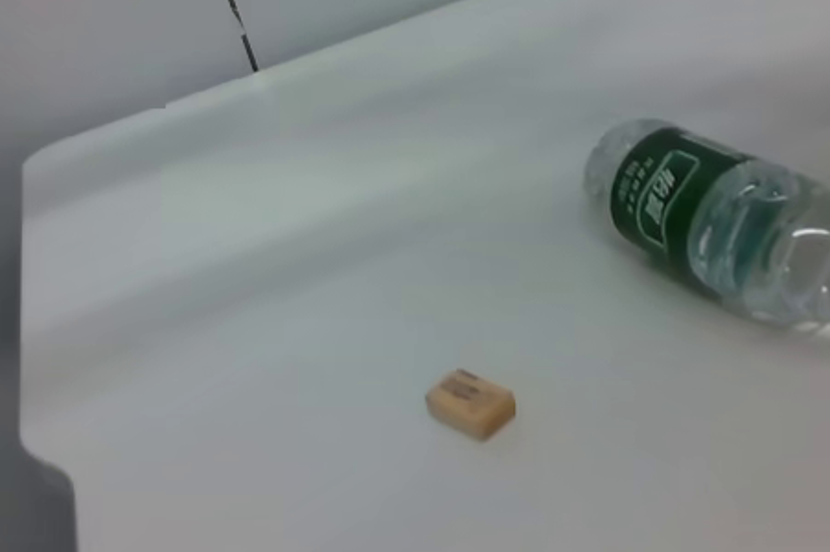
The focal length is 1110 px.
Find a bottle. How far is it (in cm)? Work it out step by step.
Position in the image: (755, 234)
Edges: (736, 312), (799, 175)
Apparent size = √((799 - 736)² + (312 - 175)²) = 151 px
Real size ≈ 6.3 cm
Distance from the camera = focal length × real size / apparent size = 1110 × 6.3 / 151 = 46.3 cm
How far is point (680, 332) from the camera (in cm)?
48.4
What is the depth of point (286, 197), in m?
0.695
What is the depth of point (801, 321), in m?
0.454
